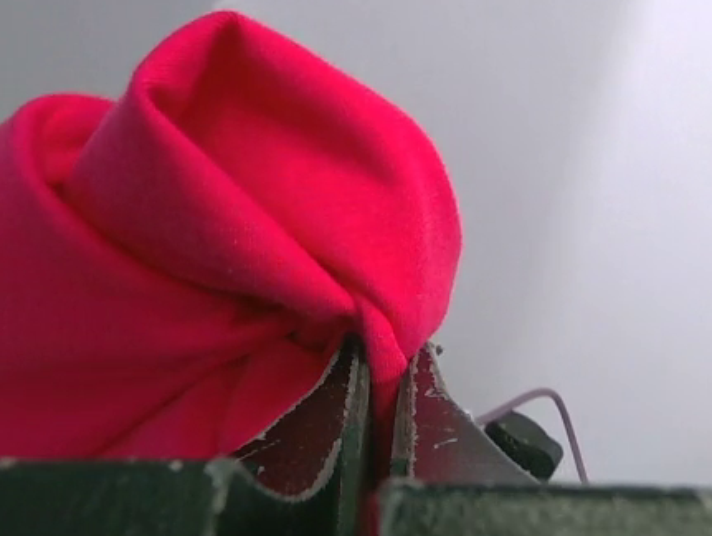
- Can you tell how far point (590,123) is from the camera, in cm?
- About 73.8 cm.
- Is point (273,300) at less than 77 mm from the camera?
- no
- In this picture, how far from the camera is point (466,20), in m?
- 0.761 m or so.
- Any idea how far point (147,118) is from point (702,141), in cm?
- Estimated: 72.9 cm.
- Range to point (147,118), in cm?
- Somewhere near 13.6 cm.
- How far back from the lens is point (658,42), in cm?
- Maybe 70.2 cm.
